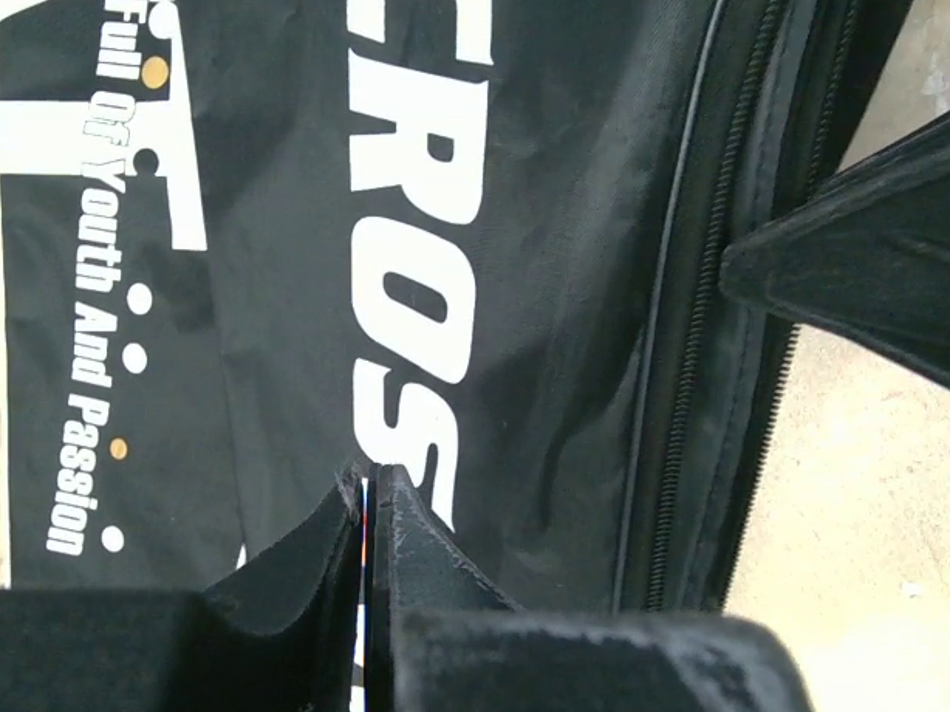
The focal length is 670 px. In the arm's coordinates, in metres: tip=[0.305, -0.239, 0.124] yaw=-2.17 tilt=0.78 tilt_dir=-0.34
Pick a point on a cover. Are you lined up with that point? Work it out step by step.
Cover: at (276, 222)
Where the gripper would land if it went straight down: (450, 422)
Offset right in the image ≈ -0.065 m
Offset up in the image ≈ 0.070 m
Image right, in the arm's axes = (cos(yaw), sin(yaw)) = (cos(-2.17), sin(-2.17)) = (-0.564, -0.826)
Image up, in the arm's axes = (-sin(yaw), cos(yaw)) = (0.826, -0.564)
Move = offset right × image right + offset up × image up = -0.065 × (-0.564, -0.826) + 0.070 × (0.826, -0.564) = (0.094, 0.014) m
Goal = tip + move = (0.305, -0.239) + (0.094, 0.014) = (0.399, -0.225) m
Distance to move = √(0.094² + 0.014²) = 0.095 m
Lined up (within 0.02 m)? 0.095 ≥ 0.02, so no
